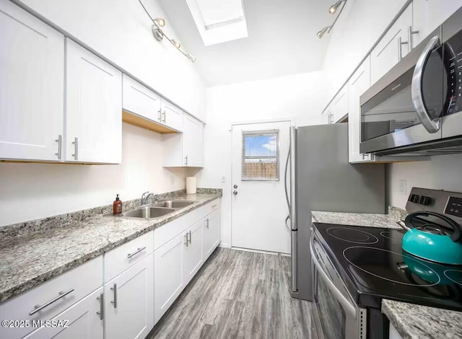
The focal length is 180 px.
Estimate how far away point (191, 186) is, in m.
2.987
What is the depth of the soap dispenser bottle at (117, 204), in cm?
167.2
